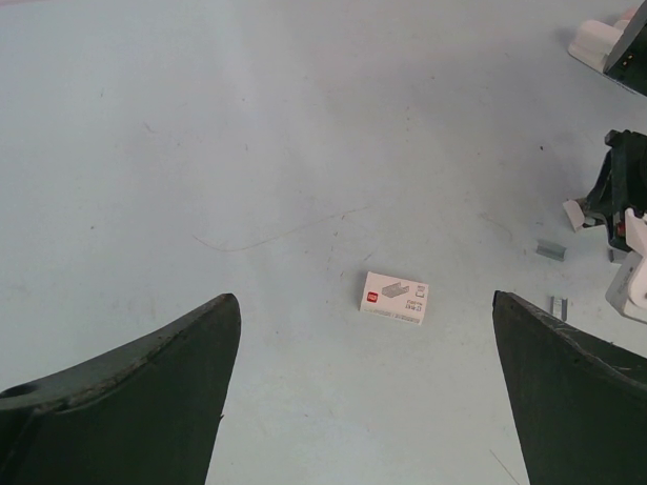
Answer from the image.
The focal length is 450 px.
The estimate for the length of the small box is fifty-three millimetres.
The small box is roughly thirty-three millimetres across.
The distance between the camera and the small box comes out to three hundred eighty-four millimetres.
